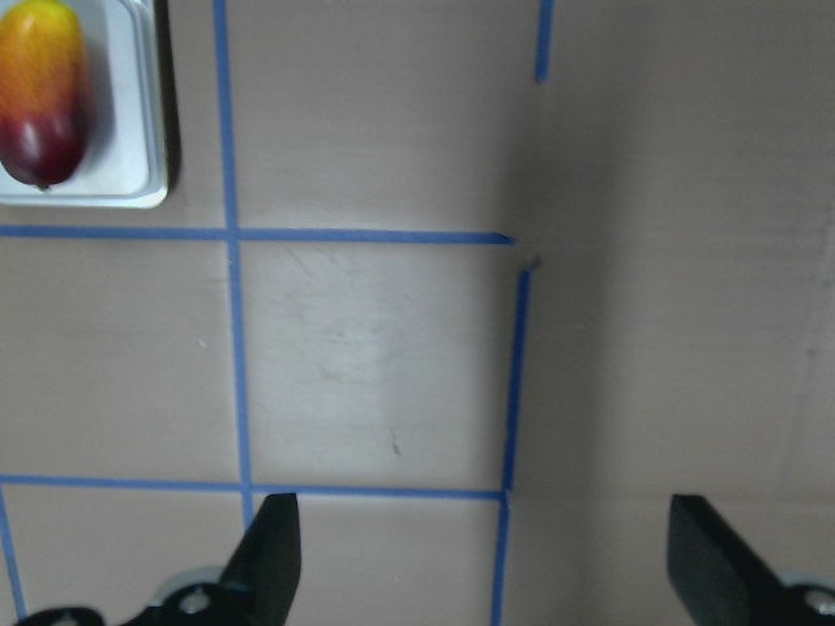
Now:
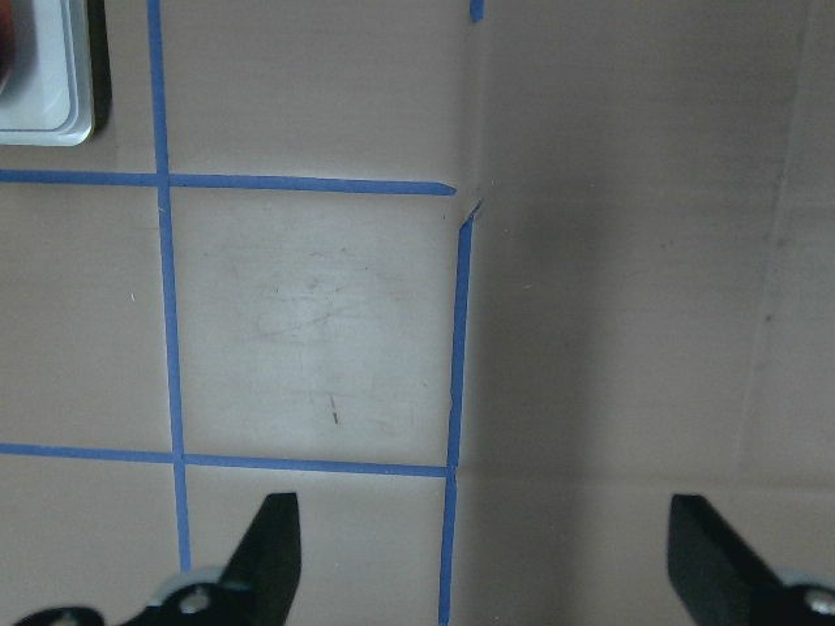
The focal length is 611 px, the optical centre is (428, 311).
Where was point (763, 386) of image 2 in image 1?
[802, 414]
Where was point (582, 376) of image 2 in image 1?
[632, 408]
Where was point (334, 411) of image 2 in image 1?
[395, 443]
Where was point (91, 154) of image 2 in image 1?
[163, 211]
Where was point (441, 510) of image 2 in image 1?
[495, 530]
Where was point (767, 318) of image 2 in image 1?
[809, 352]
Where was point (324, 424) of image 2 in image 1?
[386, 455]
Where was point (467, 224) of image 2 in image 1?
[527, 272]
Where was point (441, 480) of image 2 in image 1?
[496, 503]
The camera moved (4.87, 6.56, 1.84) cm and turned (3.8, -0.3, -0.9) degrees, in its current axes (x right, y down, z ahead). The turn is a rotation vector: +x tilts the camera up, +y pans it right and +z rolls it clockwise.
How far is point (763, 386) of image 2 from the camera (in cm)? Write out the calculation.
In image 1: (802, 414)
Lens distortion: small
Corrected for the turn = (802, 414) rotated by (-3.8, 0.3, 0.9) degrees = (810, 463)
Shift in y = 463 − 386 = 77 px
Pixels from centre = 463 − 311 = 152 px
Depth = (focal length × move down − pixels from centre × move ahead) / shift = (611 × 6.56 − 152 × 1.84) / 77 = (4008.16 − 279.68) / 77 = 3728.48 / 77 = 48.4 cm
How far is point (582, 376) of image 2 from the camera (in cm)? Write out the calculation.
In image 1: (632, 408)
Lens distortion: small
Corrected for the turn = (632, 408) rotated by (-3.8, 0.3, 0.9) degrees = (636, 454)
Shift in y = 454 − 376 = 78 px
Pixels from centre = 454 − 311 = 143 px
Depth = (focal length × move down − pixels from centre × move ahead) / shift = (611 × 6.56 − 143 × 1.84) / 78 = (4008.16 − 263.12) / 78 = 3745.04 / 78 = 48.0 cm
